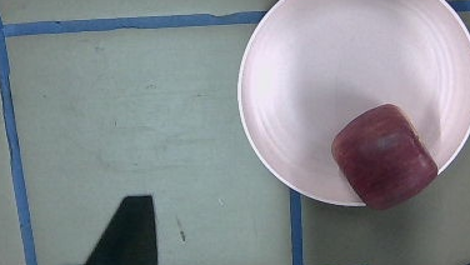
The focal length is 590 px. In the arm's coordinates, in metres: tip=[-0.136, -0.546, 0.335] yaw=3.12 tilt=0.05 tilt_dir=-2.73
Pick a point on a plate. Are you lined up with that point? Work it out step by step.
Plate: pixel (359, 40)
Where the gripper would land: (292, 41)
Gap right in the image ≈ 0.056 m
Gap up in the image ≈ -0.001 m
Image right, in the arm's axes = (cos(yaw), sin(yaw)) = (cos(3.12), sin(3.12)) = (-1.000, 0.022)
Image up, in the arm's axes = (-sin(yaw), cos(yaw)) = (-0.022, -1.000)
Move = gap right · image right + gap up · image up = 0.056 · (-1.000, 0.022) + (-0.001) · (-0.022, -1.000) = (-0.056, 0.002) m
Goal = tip + move = (-0.136, -0.546) + (-0.056, 0.002) = (-0.192, -0.544) m
Length of the move = √((-0.056)² + 0.002²) = 0.056 m
Lined up (within 0.02 m)? 0.056 ≥ 0.02, so no
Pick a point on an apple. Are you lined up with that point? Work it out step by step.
Apple: pixel (381, 155)
Where the gripper would land: (292, 41)
Gap right in the image ≈ 0.063 m
Gap up in the image ≈ -0.077 m
Image right, in the arm's axes = (cos(yaw), sin(yaw)) = (cos(3.12), sin(3.12)) = (-1.000, 0.022)
Image up, in the arm's axes = (-sin(yaw), cos(yaw)) = (-0.022, -1.000)
Move = gap right · image right + gap up · image up = 0.063 · (-1.000, 0.022) + (-0.077) · (-0.022, -1.000) = (-0.061, 0.078) m
Goal = tip + move = (-0.136, -0.546) + (-0.061, 0.078) = (-0.197, -0.468) m
Length of the move = √((-0.061)² + 0.078²) = 0.099 m
Lined up (within 0.02 m)? 0.099 ≥ 0.02, so no
